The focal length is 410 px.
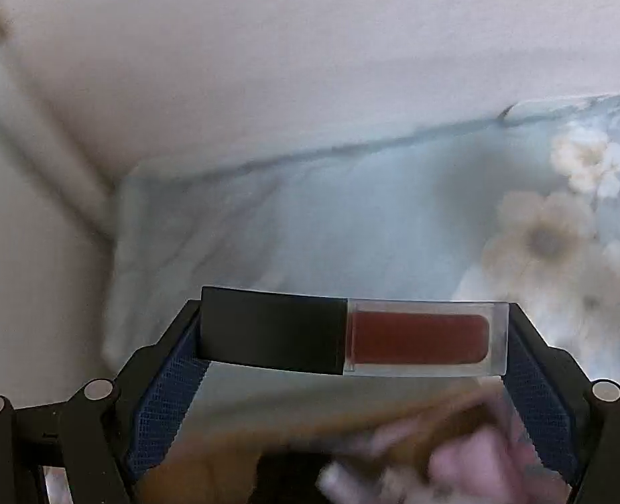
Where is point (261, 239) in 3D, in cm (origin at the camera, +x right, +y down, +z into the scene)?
(-4.7, -1.2, 39.8)

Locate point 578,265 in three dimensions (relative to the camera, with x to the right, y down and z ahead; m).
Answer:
(0.242, 0.015, 0.318)

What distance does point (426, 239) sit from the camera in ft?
1.197

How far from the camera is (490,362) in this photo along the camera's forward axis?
0.099 metres

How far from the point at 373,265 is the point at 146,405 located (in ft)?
0.994

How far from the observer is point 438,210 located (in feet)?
1.208

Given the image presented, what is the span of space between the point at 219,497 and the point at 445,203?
33.0 cm

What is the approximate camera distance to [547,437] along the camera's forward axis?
0.073 m

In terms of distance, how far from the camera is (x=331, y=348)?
106 mm

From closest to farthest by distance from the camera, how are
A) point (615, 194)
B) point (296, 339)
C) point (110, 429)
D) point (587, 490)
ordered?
point (587, 490) < point (110, 429) < point (296, 339) < point (615, 194)

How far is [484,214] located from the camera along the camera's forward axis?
357 mm

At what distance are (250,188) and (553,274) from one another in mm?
295

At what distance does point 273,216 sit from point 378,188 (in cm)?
10.5

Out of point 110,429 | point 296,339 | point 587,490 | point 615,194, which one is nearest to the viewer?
point 587,490

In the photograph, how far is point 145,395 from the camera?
3.10 inches

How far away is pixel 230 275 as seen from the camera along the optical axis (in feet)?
1.257

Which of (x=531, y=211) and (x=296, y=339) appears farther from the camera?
(x=531, y=211)

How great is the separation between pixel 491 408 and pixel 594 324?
0.398 feet

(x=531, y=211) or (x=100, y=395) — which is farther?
(x=531, y=211)

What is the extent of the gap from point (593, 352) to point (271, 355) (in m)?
0.307

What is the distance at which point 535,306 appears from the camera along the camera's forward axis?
1.027 ft

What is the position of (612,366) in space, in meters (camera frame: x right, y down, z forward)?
(0.251, 0.101, 0.270)

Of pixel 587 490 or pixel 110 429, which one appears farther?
pixel 110 429
